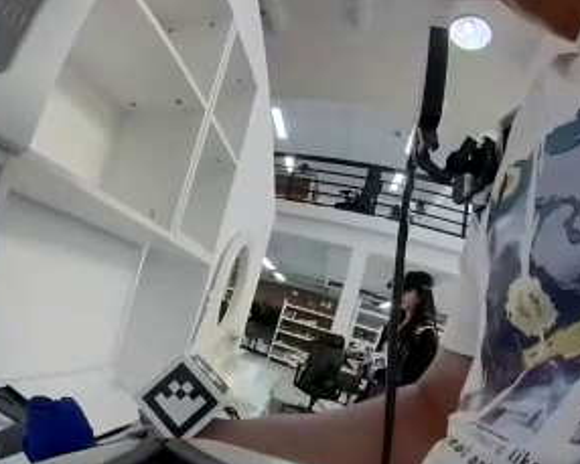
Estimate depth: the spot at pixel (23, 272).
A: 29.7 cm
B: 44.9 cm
B: 44.9 cm
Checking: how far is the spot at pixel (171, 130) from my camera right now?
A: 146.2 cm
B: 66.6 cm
B: 66.6 cm
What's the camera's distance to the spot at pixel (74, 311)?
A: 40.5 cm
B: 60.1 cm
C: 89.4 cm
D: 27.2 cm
B: 60.1 cm
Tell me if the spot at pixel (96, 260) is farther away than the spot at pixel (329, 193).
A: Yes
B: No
B: No
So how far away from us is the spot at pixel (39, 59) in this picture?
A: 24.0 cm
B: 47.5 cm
A: 24.0 cm
